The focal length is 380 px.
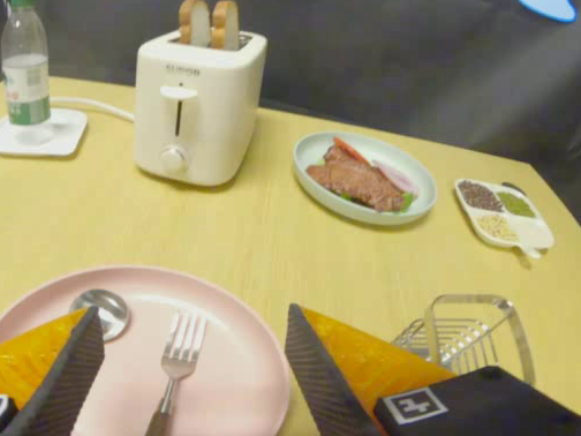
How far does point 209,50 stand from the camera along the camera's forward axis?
370mm

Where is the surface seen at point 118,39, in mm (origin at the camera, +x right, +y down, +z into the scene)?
(-350, -427, 647)

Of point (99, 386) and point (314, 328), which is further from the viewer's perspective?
point (99, 386)

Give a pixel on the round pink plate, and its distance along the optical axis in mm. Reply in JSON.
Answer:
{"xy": [243, 382], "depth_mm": 252}

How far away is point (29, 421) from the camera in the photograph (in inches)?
2.41

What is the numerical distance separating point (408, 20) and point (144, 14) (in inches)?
20.99

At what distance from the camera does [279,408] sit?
0.227 m

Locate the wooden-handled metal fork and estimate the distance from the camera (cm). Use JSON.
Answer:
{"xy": [164, 411], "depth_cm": 21.7}

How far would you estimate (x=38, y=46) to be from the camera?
34.1cm

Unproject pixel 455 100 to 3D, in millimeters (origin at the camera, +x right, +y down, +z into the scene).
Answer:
(370, -266, 724)

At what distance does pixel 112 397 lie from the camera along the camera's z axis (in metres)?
0.216

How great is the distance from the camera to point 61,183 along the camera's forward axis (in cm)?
37.9

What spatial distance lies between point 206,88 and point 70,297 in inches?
10.22

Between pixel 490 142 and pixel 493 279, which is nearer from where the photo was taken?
pixel 493 279

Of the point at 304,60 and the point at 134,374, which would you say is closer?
the point at 134,374

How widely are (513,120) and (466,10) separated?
0.302m

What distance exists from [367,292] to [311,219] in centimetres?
12.2

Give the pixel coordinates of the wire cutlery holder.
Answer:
(475, 330)

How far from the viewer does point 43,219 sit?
0.329 meters

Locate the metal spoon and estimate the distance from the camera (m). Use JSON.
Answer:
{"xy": [108, 313], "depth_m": 0.258}

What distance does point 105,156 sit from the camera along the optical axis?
0.441 m
